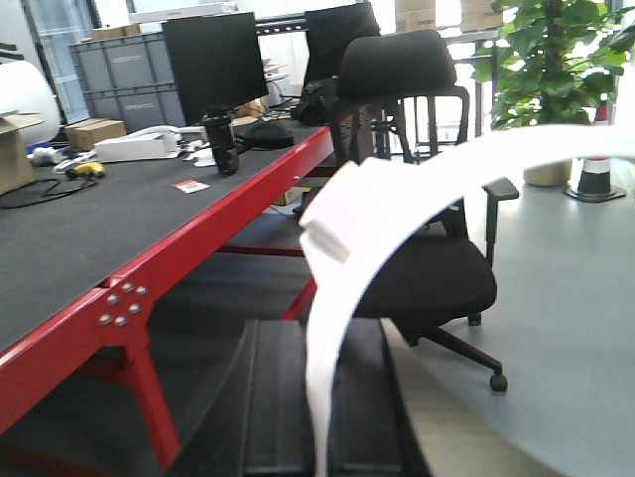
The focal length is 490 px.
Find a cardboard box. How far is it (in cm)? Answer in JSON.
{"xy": [16, 171], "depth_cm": 163.3}
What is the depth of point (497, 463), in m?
0.066
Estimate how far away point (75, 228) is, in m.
1.232
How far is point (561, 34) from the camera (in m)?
2.370
